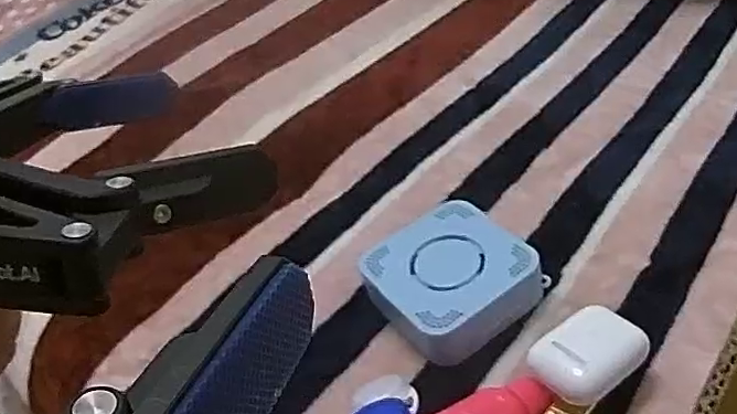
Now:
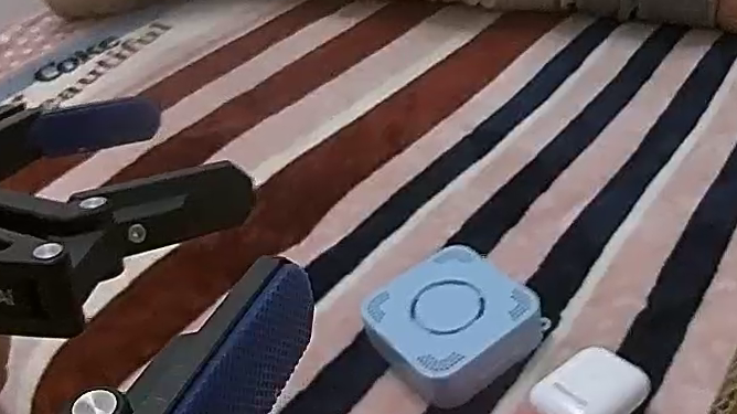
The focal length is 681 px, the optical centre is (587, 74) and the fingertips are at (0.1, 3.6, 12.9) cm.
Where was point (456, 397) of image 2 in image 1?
[454, 355]
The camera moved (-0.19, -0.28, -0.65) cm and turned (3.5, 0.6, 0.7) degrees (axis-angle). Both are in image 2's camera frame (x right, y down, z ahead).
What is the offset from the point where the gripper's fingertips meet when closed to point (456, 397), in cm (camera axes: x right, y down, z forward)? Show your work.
In image 1: (454, 355)
Lens distortion: too large to triangulate
Depth by eye ≈ 31.7 cm
Right of the camera ≈ -6.7 cm
Down from the camera ≈ 16.6 cm
From the fingertips = (right, down, depth) − fingertips = (-6.7, 16.6, 31.7) − (0.1, 3.6, 12.9) = (-6.8, 13.0, 18.8) cm
Would closing now pinch that exact spot? no
